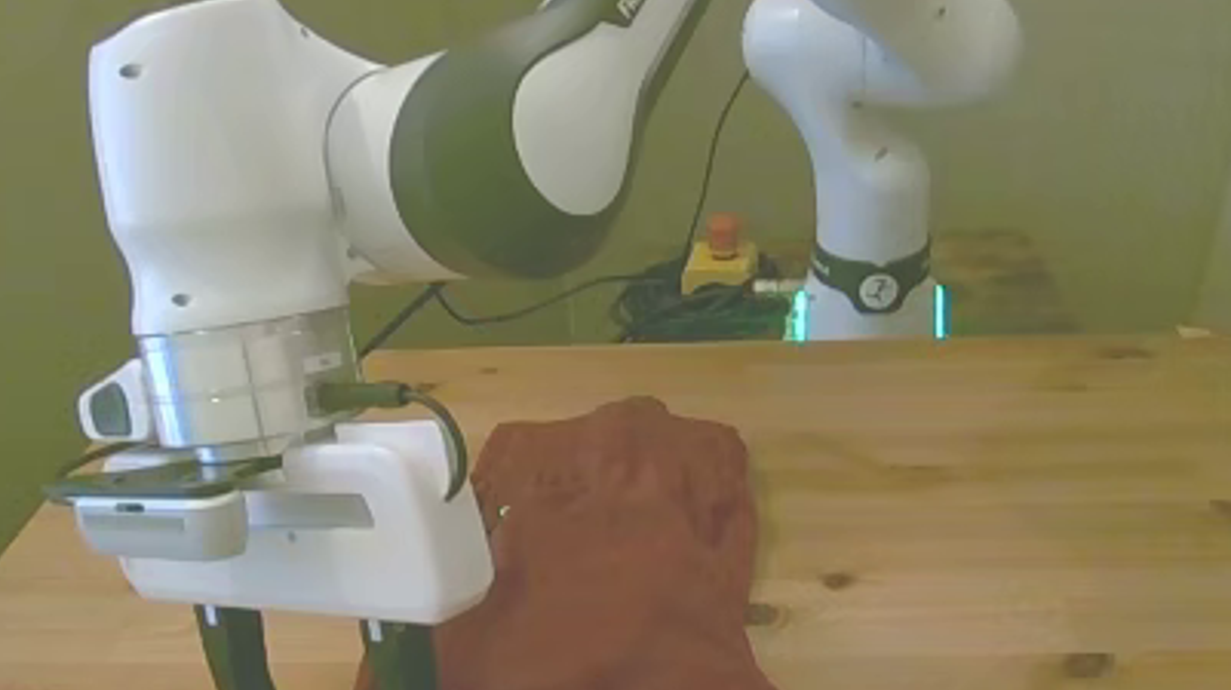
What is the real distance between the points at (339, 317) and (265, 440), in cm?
5.9
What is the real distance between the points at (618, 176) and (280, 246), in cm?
13.8
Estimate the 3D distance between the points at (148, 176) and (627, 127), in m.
0.19
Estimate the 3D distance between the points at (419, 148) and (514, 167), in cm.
3.9
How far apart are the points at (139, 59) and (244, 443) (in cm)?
15.1
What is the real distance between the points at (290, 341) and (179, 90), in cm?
10.2
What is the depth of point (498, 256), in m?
0.48
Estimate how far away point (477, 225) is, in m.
0.47
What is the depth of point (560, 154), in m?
0.47
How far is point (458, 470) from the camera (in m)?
0.48
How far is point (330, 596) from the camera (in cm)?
49.8
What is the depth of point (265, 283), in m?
0.47
